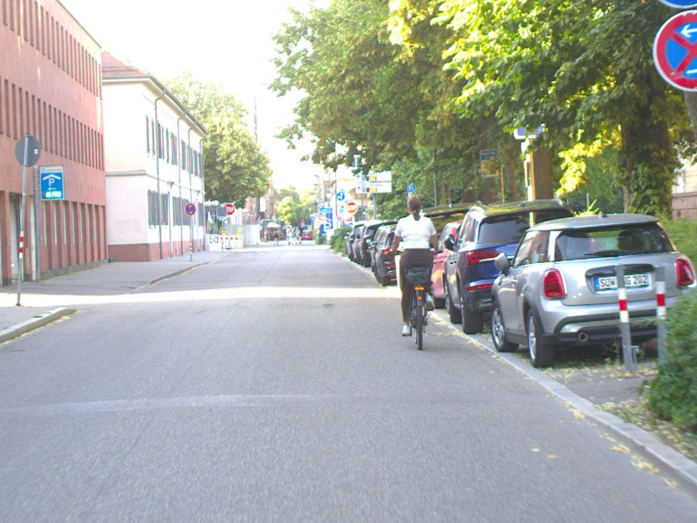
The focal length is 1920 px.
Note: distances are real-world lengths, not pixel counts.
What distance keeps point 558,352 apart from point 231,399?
3.74m

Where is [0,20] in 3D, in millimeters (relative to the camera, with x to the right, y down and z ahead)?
(-8611, -5924, 47326)

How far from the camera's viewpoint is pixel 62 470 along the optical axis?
11.9m

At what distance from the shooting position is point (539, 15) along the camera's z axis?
1380 inches

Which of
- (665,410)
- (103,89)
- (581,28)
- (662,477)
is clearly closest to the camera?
(662,477)

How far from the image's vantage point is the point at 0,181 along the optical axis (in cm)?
4568

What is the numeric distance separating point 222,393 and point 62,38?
151 ft

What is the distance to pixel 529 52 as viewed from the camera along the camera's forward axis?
3471 centimetres

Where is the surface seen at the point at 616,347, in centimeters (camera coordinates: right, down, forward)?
(256, 81, 1839)

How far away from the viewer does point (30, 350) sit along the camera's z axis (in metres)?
26.0

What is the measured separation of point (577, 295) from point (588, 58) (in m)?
16.3

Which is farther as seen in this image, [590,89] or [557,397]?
[590,89]

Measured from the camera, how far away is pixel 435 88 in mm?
51469

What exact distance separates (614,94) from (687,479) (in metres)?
23.7

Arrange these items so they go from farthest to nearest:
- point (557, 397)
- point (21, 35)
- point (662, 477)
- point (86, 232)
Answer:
point (86, 232) → point (21, 35) → point (557, 397) → point (662, 477)

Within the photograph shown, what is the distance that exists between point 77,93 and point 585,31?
37763 mm

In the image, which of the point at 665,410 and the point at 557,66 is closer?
the point at 665,410

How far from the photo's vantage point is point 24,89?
5193 cm

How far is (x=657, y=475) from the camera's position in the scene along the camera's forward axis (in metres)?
11.5

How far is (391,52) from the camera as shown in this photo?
48.3 meters

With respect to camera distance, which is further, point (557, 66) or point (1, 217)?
point (1, 217)

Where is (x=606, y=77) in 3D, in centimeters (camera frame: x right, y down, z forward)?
(467, -331, 3475)

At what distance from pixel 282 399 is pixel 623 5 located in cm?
1546
